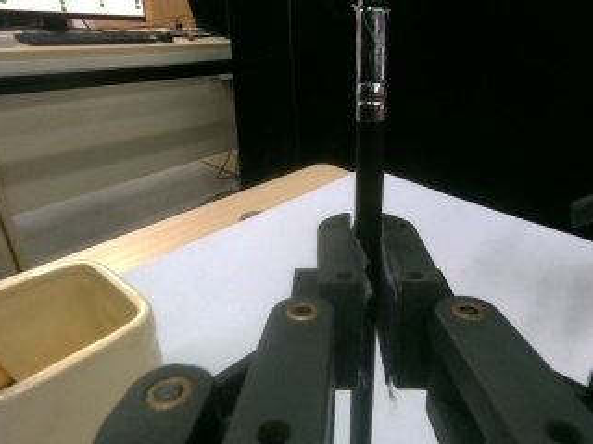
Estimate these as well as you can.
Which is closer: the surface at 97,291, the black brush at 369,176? black brush at 369,176
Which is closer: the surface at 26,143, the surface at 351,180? surface at 351,180
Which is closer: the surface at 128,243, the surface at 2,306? surface at 2,306
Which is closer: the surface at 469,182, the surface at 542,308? surface at 542,308
